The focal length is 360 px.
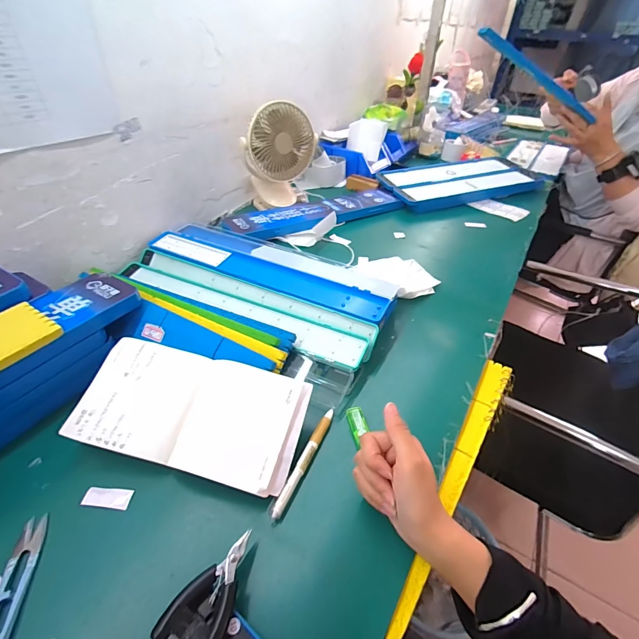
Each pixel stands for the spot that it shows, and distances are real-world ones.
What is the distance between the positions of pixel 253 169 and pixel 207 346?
477mm

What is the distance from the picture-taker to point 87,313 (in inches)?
17.36

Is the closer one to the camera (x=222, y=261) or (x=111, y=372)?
(x=111, y=372)

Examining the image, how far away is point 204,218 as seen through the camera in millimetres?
772

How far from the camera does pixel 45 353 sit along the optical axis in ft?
1.53

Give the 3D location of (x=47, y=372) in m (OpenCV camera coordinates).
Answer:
(-0.370, 0.072, 0.491)

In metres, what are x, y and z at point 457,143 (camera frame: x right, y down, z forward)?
(0.473, -0.603, 1.234)

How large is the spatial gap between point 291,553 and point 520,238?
77.8cm

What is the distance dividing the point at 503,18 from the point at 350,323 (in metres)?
2.52

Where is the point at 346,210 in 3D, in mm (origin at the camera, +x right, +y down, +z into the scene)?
(62, -249, 824)

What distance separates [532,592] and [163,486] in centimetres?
34.6

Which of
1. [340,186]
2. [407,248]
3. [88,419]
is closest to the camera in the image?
[88,419]

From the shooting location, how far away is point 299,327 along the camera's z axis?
0.53 meters

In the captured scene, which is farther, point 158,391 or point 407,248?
point 407,248

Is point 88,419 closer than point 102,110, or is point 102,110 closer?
point 88,419

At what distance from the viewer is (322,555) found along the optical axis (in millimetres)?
331

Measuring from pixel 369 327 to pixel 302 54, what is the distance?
75.5cm

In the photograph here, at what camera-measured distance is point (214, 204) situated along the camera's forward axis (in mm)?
786

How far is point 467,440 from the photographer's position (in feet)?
1.34

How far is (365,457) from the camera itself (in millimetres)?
323

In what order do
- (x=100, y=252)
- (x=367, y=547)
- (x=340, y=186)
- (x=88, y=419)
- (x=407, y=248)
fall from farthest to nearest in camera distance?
(x=340, y=186), (x=407, y=248), (x=100, y=252), (x=88, y=419), (x=367, y=547)

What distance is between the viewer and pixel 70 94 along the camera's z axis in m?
0.49

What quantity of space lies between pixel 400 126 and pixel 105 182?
0.95 metres
